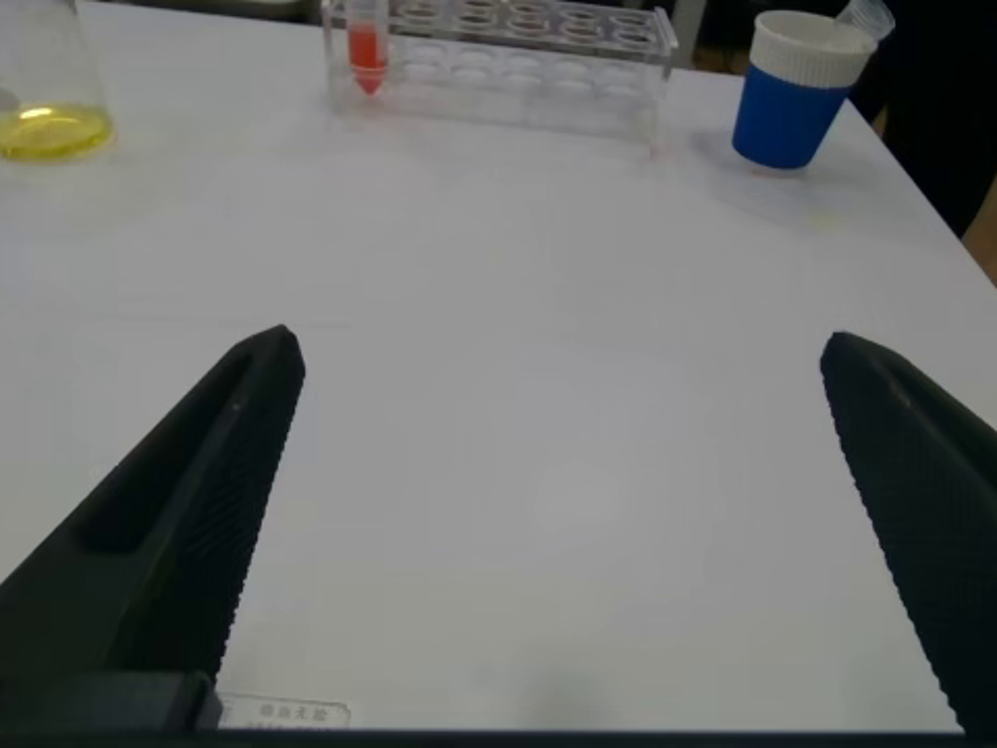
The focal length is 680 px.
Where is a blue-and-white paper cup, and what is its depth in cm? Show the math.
Location: (811, 50)
Edge pixels: (746, 81), (842, 100)
Size in the image = sqrt((842 - 746)**2 + (100 - 81)**2) = 98 px
Real size ~ 6.3 cm
Depth = focal length * real size / size in the image = 680 * 6.3 / 98 = 43.7 cm
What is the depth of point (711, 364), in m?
0.33
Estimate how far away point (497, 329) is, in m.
0.34
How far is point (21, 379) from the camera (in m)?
0.29
